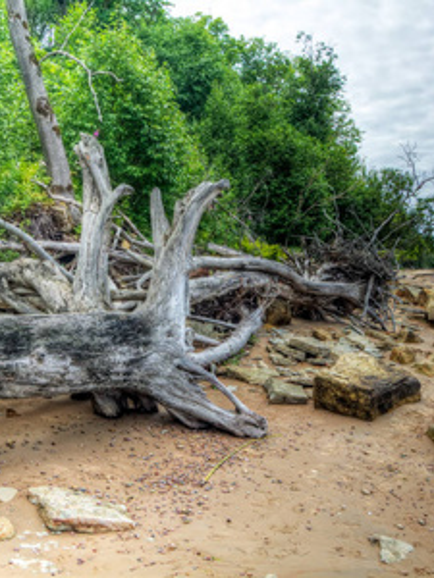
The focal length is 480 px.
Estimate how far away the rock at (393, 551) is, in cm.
287.3
